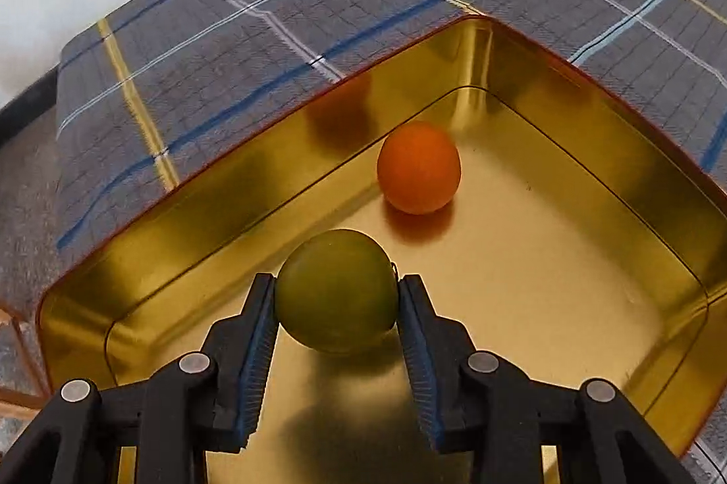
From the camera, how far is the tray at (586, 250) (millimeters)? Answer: about 147 millimeters
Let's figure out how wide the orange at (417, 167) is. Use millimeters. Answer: about 33 millimeters
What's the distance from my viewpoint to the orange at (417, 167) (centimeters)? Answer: about 15.0 centimeters
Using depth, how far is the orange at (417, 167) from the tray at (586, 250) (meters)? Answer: about 0.083 meters
